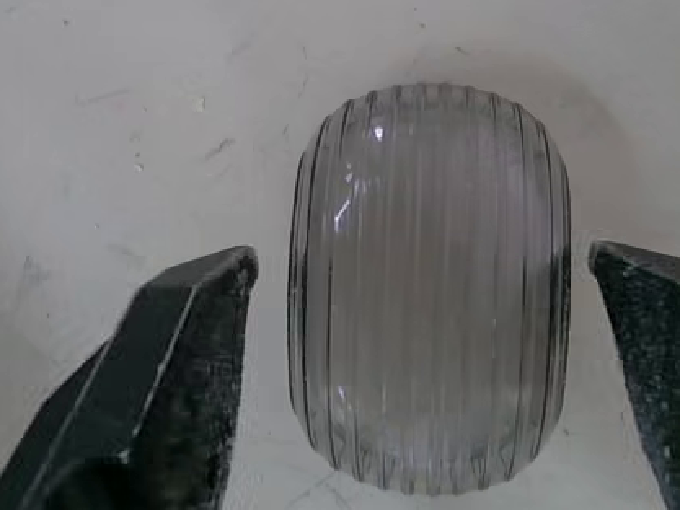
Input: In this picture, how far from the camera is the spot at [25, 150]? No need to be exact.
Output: 5in.
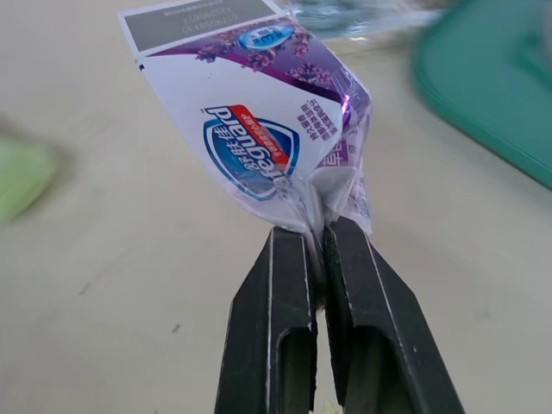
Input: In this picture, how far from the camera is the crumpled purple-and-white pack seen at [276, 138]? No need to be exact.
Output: 4in.
